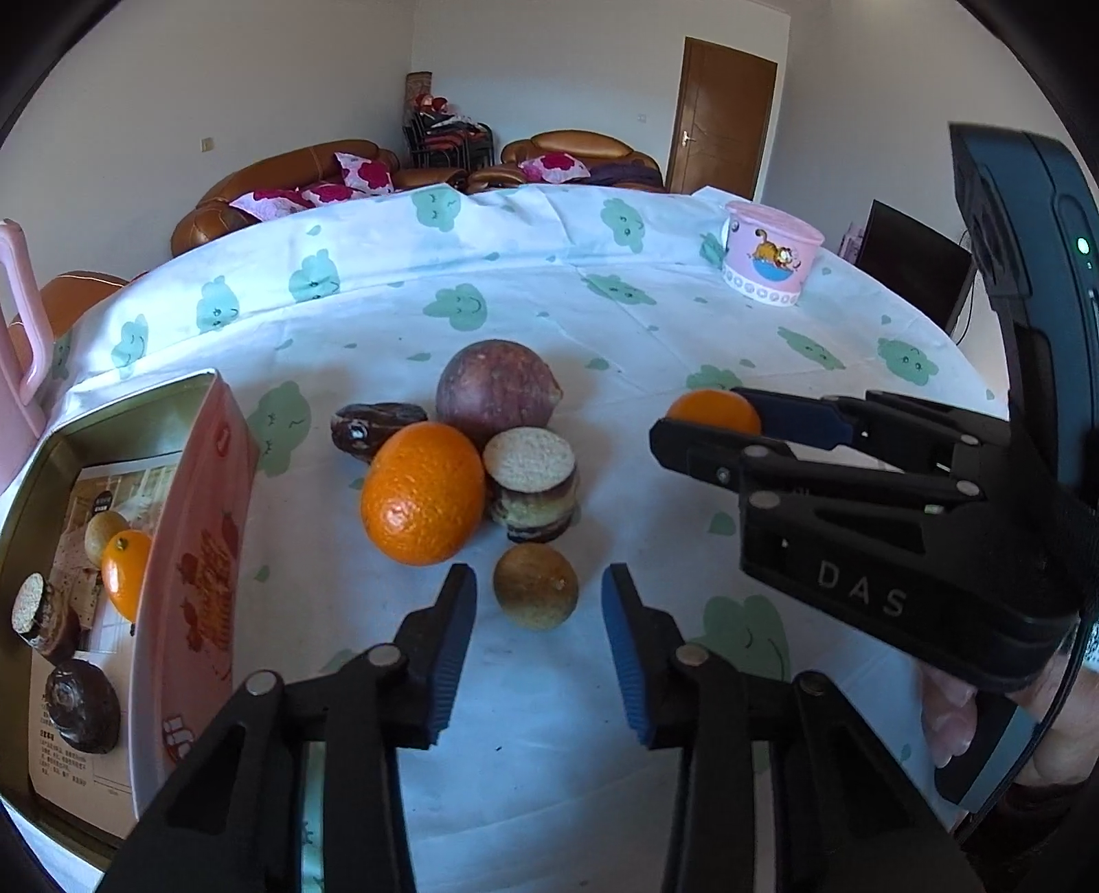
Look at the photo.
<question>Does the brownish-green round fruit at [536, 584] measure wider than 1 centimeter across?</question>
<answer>yes</answer>
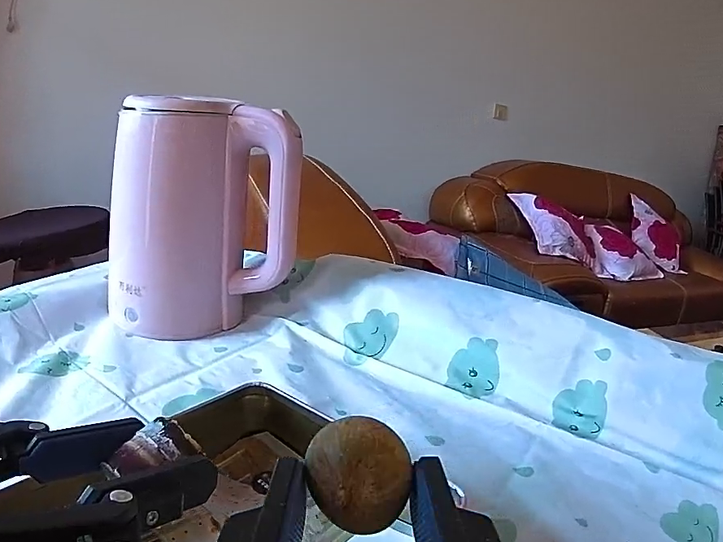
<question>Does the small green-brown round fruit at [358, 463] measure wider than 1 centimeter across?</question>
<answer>yes</answer>
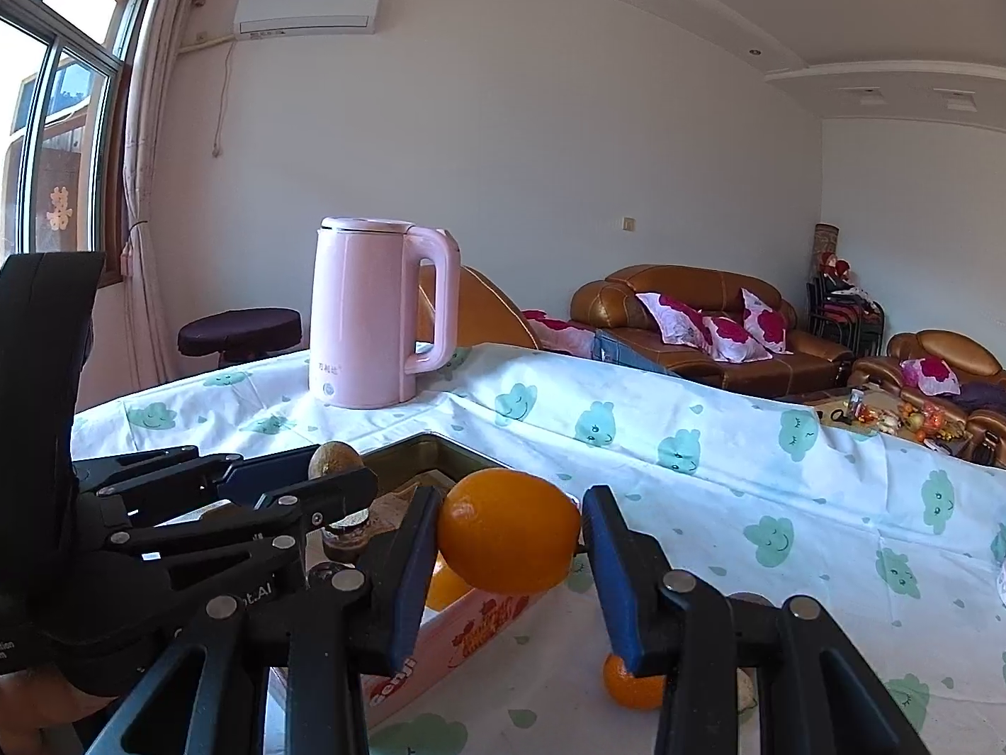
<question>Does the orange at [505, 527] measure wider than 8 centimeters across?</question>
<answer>no</answer>
